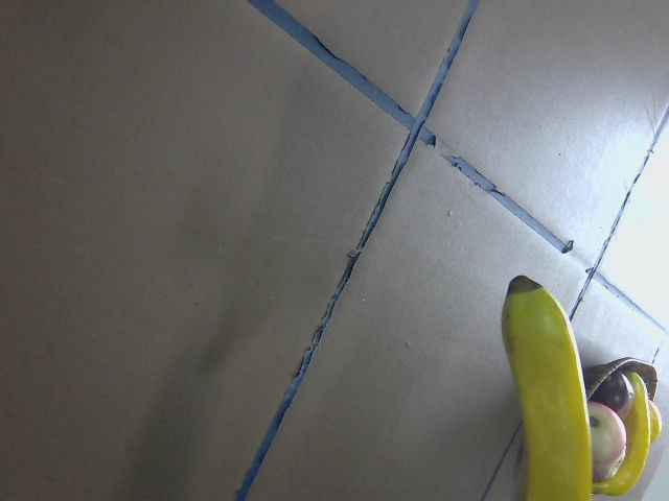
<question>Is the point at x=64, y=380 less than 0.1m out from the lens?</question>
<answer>No</answer>
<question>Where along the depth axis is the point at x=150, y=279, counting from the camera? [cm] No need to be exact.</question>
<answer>29cm</answer>
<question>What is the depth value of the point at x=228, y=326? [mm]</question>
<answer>327mm</answer>
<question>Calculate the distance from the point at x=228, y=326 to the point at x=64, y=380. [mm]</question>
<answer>100mm</answer>
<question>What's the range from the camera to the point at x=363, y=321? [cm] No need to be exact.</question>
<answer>40cm</answer>
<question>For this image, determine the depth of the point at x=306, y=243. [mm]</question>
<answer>346mm</answer>
